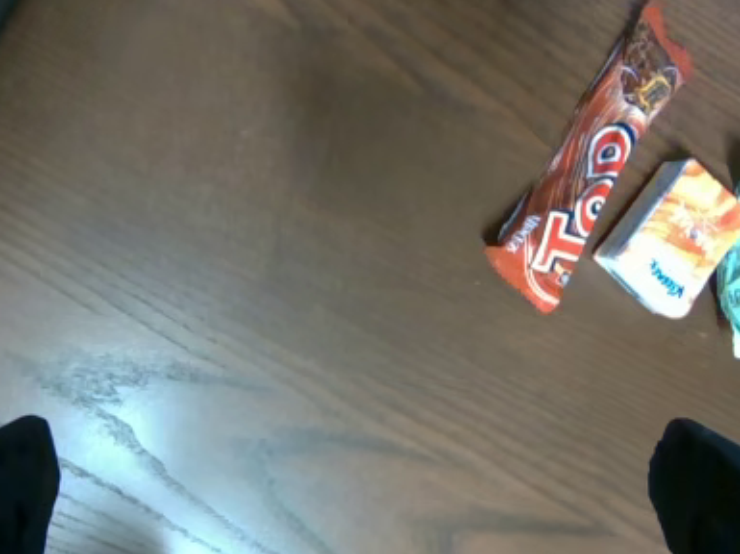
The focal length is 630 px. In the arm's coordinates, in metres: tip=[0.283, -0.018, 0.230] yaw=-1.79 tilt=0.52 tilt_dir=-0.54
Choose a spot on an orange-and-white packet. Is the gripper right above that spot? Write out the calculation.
Orange-and-white packet: pixel (533, 252)
Going straight down, the gripper lands at: (270, 310)
Gap right in the picture ≈ 0.136 m
Gap up in the picture ≈ 0.032 m
Picture right, in the arm's axes = (cos(yaw), sin(yaw)) = (cos(-1.79), sin(-1.79)) = (-0.217, -0.976)
Picture up, in the arm's axes = (-sin(yaw), cos(yaw)) = (0.976, -0.217)
Move = gap right × picture right + gap up × picture up = 0.136 × (-0.217, -0.976) + 0.032 × (0.976, -0.217) = (0.002, -0.140) m
Target = tip + move = (0.283, -0.018) + (0.002, -0.140) = (0.285, -0.158) m
Distance to move = √(0.002² + (-0.140)²) = 0.140 m
Lined up (within 0.02 m)? 0.140 ≥ 0.02, so no
